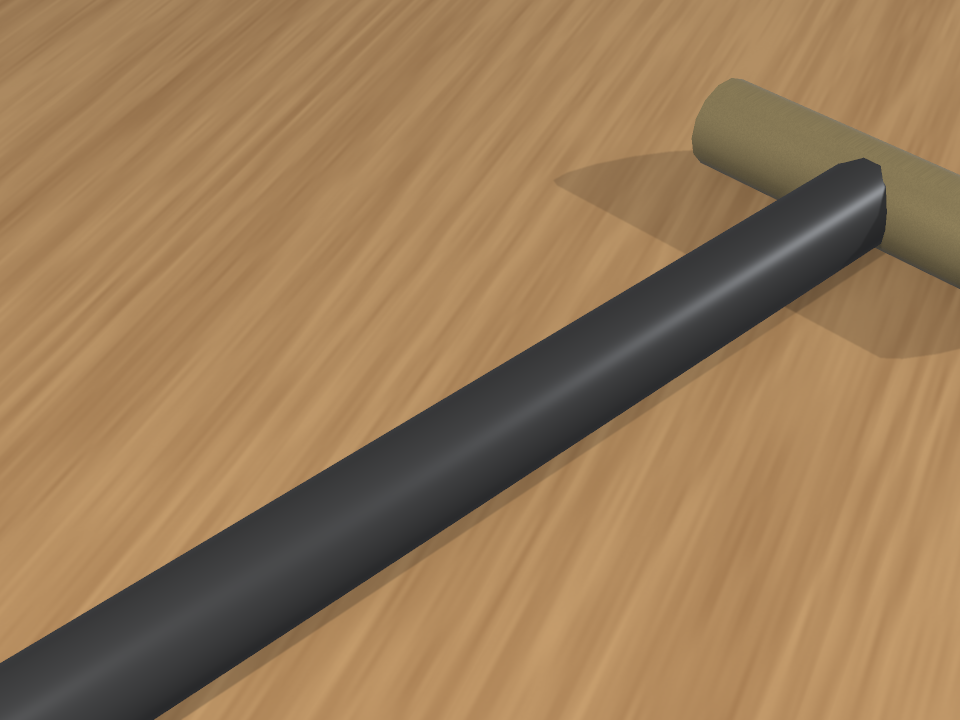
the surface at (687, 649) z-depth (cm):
33.3
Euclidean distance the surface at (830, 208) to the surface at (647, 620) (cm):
13.5
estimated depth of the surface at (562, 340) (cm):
37.4
